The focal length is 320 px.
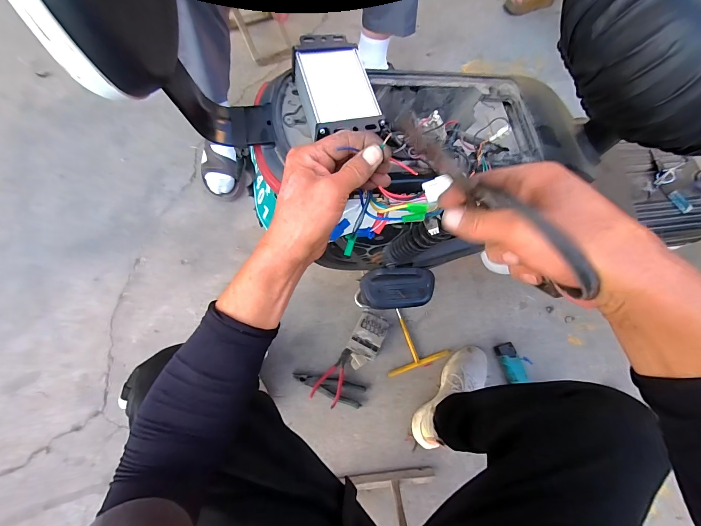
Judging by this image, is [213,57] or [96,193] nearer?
[213,57]

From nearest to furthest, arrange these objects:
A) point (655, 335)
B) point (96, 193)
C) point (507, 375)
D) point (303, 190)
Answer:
point (655, 335)
point (303, 190)
point (507, 375)
point (96, 193)

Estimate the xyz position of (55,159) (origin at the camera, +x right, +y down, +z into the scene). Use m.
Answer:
(-0.913, -0.321, 0.980)

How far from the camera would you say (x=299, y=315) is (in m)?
0.87

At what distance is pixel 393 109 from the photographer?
16.24 inches

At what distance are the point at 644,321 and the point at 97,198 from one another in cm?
119.9

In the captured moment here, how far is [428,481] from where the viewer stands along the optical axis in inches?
29.73

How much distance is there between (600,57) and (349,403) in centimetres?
77.0

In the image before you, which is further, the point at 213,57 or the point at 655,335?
the point at 213,57

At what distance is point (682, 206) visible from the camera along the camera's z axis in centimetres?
64.9

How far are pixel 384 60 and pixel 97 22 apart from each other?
1.00 metres

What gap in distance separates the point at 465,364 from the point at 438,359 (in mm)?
75

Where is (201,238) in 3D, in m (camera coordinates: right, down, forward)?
(-0.449, -0.075, 0.952)

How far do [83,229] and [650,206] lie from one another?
140.0 centimetres

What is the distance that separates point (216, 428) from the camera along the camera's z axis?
10.75 inches

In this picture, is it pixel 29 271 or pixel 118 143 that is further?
pixel 118 143

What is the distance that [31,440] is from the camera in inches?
28.48

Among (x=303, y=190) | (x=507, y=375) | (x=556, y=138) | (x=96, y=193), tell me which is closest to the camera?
(x=303, y=190)

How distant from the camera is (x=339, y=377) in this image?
0.81m

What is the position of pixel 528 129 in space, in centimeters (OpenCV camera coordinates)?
(22.7, -17.0, 40.3)

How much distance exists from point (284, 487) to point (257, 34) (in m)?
1.31

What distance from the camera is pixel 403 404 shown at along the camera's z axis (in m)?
0.81

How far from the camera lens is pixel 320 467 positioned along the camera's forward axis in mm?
462
